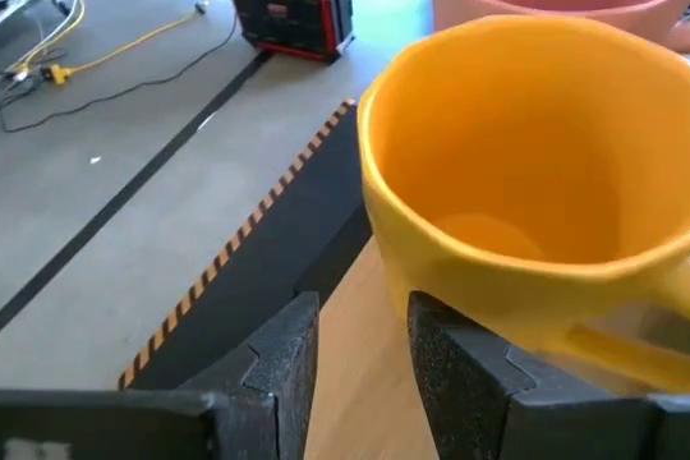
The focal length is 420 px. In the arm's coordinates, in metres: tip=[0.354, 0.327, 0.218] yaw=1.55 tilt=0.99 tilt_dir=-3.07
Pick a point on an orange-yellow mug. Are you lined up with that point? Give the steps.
Orange-yellow mug: pixel (544, 125)
Where the gripper would land if lowered straight down: (374, 385)
Error right in the picture ≈ 0.064 m
Error up in the picture ≈ 0.058 m
Picture right, in the arm's axes = (cos(yaw), sin(yaw)) = (cos(1.55), sin(1.55)) = (0.021, 1.000)
Picture up, in the arm's axes = (-sin(yaw), cos(yaw)) = (-1.000, 0.021)
Move = error right × picture right + error up × picture up = 0.064 × (0.021, 1.000) + 0.058 × (-1.000, 0.021) = (-0.057, 0.065) m
New position = tip + move = (0.354, 0.327) + (-0.057, 0.065) = (0.297, 0.392) m
Length of the move = √((-0.057)² + 0.065²) = 0.086 m
Lined up (within 0.02 m)? 0.086 ≥ 0.02, so no
